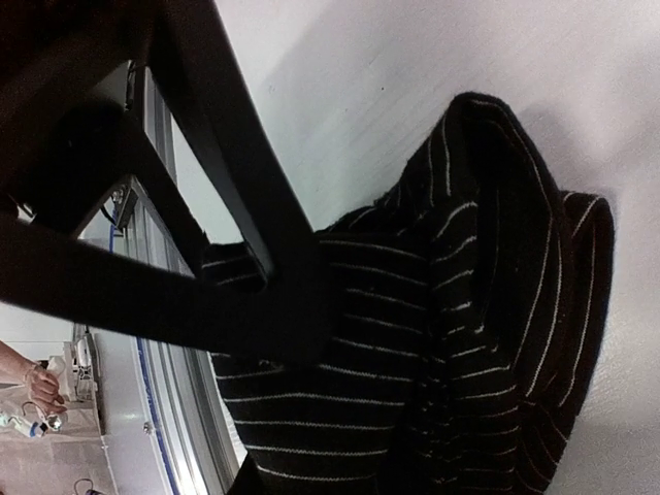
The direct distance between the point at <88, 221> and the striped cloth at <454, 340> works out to 10.5 cm.
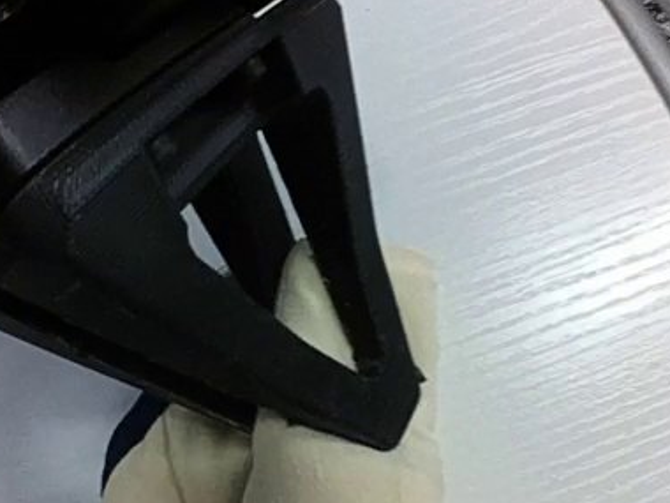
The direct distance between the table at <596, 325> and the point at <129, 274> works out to 10.7 cm.
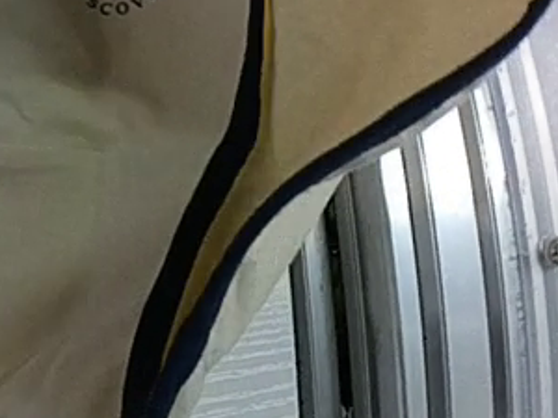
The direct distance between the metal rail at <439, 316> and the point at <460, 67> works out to 12.9 cm.
